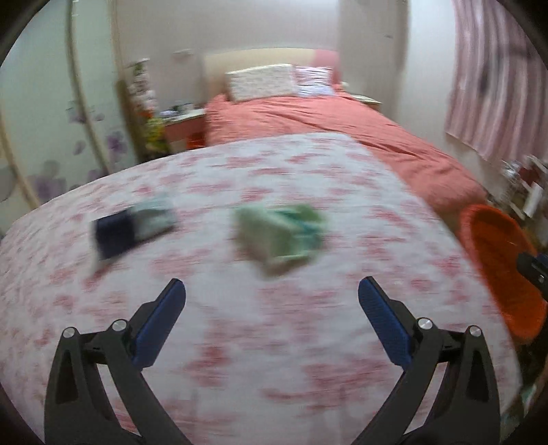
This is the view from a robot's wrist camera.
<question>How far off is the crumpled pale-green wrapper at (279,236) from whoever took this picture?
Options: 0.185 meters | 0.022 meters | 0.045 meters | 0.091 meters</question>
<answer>0.185 meters</answer>
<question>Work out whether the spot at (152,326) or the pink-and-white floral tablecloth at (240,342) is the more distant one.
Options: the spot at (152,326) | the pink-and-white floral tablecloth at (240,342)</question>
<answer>the pink-and-white floral tablecloth at (240,342)</answer>
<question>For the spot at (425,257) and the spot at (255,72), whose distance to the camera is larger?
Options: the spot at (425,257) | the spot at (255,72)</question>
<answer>the spot at (255,72)</answer>
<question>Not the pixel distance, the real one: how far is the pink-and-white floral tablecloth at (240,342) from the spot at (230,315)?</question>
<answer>0.024 meters.</answer>
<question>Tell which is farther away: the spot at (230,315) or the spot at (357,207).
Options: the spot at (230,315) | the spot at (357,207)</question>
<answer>the spot at (357,207)</answer>
